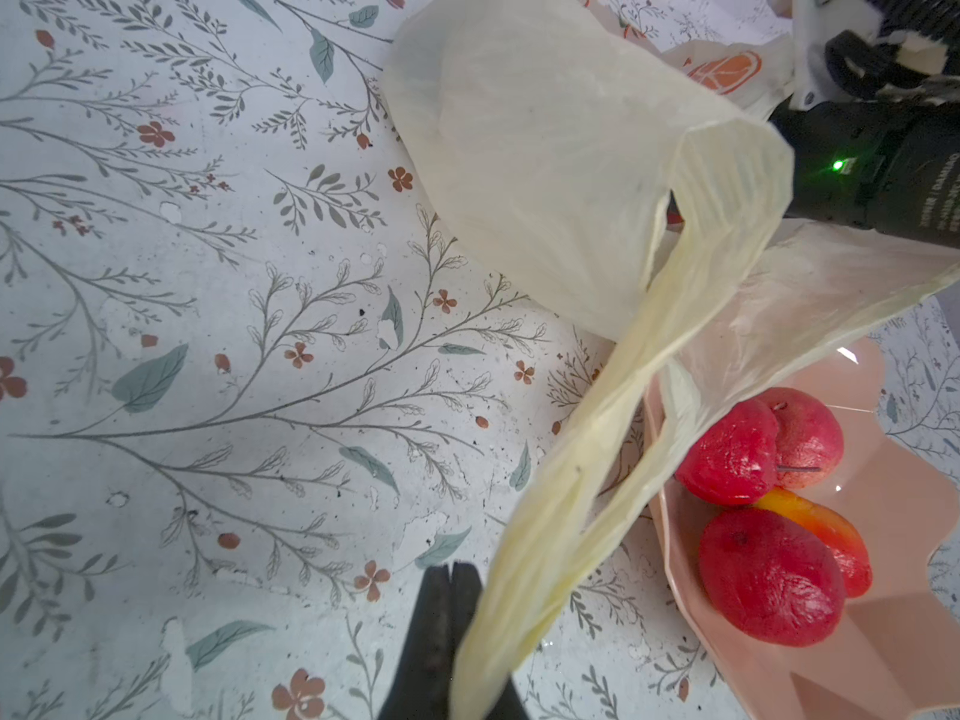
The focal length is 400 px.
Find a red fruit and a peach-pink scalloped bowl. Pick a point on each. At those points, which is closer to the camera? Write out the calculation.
Red fruit: pixel (770, 573), depth ≈ 19.3 cm
Peach-pink scalloped bowl: pixel (898, 663), depth ≈ 22.1 cm
Depths: 19.3 < 22.1
Answer: red fruit
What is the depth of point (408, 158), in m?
0.257
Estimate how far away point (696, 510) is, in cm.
25.0
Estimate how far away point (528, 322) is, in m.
0.255
